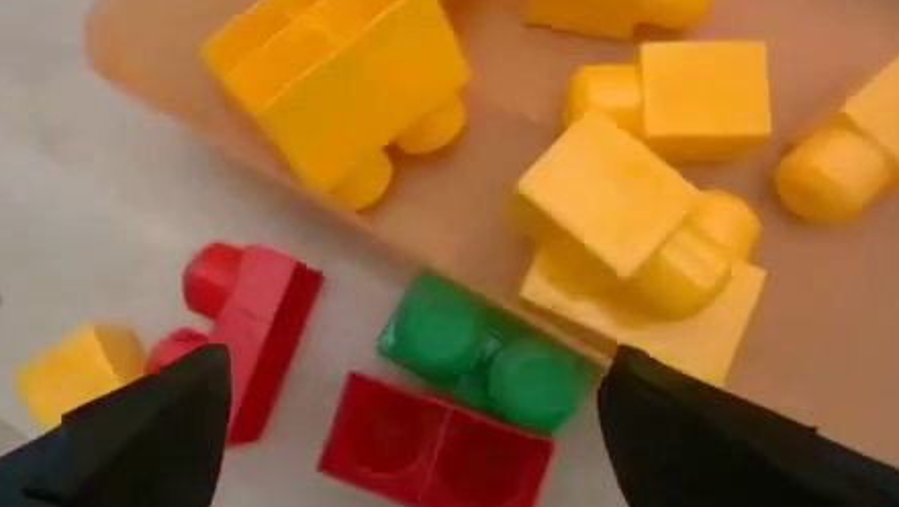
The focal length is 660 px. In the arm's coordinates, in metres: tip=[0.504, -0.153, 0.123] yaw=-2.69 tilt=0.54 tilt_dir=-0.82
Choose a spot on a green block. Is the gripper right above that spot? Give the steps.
Green block: pixel (489, 354)
Where the gripper would land: (445, 362)
Error right in the picture ~ 0.013 m
Error up in the picture ~ 0.002 m
Picture right, in the arm's axes = (cos(yaw), sin(yaw)) = (cos(-2.69), sin(-2.69)) = (-0.900, -0.436)
Picture up, in the arm's axes = (-sin(yaw), cos(yaw)) = (0.436, -0.900)
Move = error right * picture right + error up * picture up = 0.013 * (-0.900, -0.436) + 0.002 * (0.436, -0.900) = (-0.011, -0.007) m
New position = tip + move = (0.504, -0.153) + (-0.011, -0.007) = (0.493, -0.160) m
Length of the move = sqrt((-0.011)**2 + (-0.007)**2) = 0.013 m
Lined up (within 0.02 m)? 0.013 < 0.02, so yes
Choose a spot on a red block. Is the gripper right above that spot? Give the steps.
Red block: pixel (438, 456)
Where the gripper would land: (445, 362)
Error right in the picture ~ -0.003 m
Error up in the picture ~ -0.029 m
Picture right, in the arm's axes = (cos(yaw), sin(yaw)) = (cos(-2.69), sin(-2.69)) = (-0.900, -0.436)
Picture up, in the arm's axes = (-sin(yaw), cos(yaw)) = (0.436, -0.900)
Move = error right * picture right + error up * picture up = -0.003 * (-0.900, -0.436) + (-0.029) * (0.436, -0.900) = (-0.010, 0.027) m
New position = tip + move = (0.504, -0.153) + (-0.010, 0.027) = (0.494, -0.126) m
Length of the move = sqrt((-0.010)**2 + 0.027**2) = 0.029 m
Lined up (within 0.02 m)? 0.029 >= 0.02, so no
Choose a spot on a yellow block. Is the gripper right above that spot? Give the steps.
Yellow block: pixel (80, 371)
Where the gripper would land: (445, 362)
Error right in the picture ~ -0.123 m
Error up in the picture ~ -0.005 m
Picture right, in the arm's axes = (cos(yaw), sin(yaw)) = (cos(-2.69), sin(-2.69)) = (-0.900, -0.436)
Picture up, in the arm's axes = (-sin(yaw), cos(yaw)) = (0.436, -0.900)
Move = error right * picture right + error up * picture up = -0.123 * (-0.900, -0.436) + (-0.005) * (0.436, -0.900) = (0.109, 0.058) m
New position = tip + move = (0.504, -0.153) + (0.109, 0.058) = (0.613, -0.095) m
Length of the move = sqrt(0.109**2 + 0.058**2) = 0.123 m
Lined up (within 0.02 m)? 0.123 >= 0.02, so no
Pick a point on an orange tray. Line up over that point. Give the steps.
Orange tray: pixel (846, 295)
Where the gripper would land: (445, 362)
Error right in the picture ~ 0.135 m
Error up in the picture ~ 0.024 m
Picture right, in the arm's axes = (cos(yaw), sin(yaw)) = (cos(-2.69), sin(-2.69)) = (-0.900, -0.436)
Picture up, in the arm's axes = (-sin(yaw), cos(yaw)) = (0.436, -0.900)
Move = error right * picture right + error up * picture up = 0.135 * (-0.900, -0.436) + 0.024 * (0.436, -0.900) = (-0.111, -0.080) m
New position = tip + move = (0.504, -0.153) + (-0.111, -0.080) = (0.393, -0.233) m
Length of the move = sqrt((-0.111)**2 + (-0.080)**2) = 0.137 m
Already lined up (within 0.02 m)? 0.137 >= 0.02, so no
